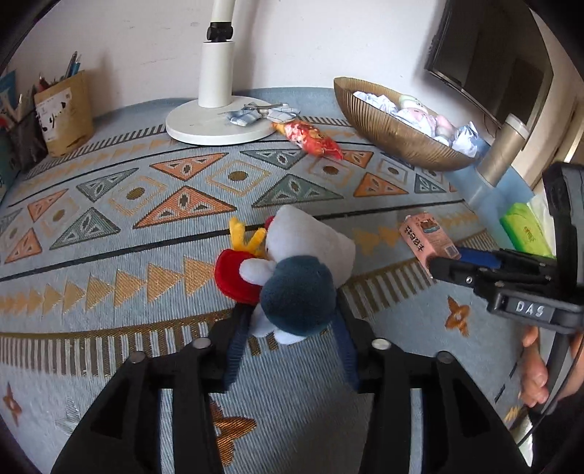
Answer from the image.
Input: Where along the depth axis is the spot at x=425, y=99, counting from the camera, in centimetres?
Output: The camera is 41.3 centimetres from the spot at x=425, y=99.
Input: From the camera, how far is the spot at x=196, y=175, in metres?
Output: I'd say 0.191 metres.
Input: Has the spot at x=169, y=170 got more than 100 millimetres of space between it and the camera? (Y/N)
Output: Y
